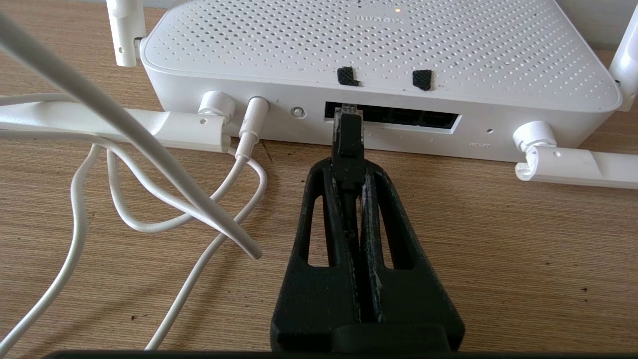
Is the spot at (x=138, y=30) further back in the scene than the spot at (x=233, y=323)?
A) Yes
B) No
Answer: A
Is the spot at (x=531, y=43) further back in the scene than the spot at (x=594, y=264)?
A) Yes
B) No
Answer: A
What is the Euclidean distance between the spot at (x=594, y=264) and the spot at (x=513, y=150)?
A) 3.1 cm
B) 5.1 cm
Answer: B
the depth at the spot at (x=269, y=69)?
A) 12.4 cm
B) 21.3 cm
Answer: A
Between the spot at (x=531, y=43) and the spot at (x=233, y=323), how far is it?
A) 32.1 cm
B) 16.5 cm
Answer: B
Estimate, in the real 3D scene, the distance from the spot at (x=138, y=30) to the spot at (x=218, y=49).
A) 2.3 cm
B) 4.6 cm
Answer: B
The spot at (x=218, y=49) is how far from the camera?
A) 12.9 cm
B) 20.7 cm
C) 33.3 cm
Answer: A
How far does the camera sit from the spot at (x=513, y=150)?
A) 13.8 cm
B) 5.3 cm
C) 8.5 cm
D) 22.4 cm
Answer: A
